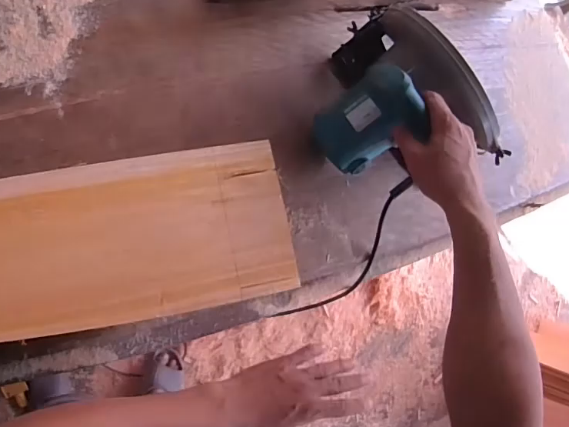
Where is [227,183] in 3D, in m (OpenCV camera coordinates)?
(-0.065, -0.035, 0.540)

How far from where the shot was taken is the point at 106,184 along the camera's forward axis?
1.565ft

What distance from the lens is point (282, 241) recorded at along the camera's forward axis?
1.835ft

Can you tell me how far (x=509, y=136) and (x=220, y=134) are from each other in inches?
21.79

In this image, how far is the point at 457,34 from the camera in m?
0.818

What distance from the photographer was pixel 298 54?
0.664 meters

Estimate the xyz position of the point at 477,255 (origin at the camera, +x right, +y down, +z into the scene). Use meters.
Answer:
(0.183, 0.039, 0.416)

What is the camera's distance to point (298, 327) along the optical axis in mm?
1454

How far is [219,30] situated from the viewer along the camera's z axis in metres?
0.629

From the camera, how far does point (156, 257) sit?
49.1 cm

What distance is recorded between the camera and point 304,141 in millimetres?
633

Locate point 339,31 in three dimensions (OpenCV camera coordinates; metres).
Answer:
(0.096, -0.280, 0.704)

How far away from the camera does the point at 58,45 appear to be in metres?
0.538
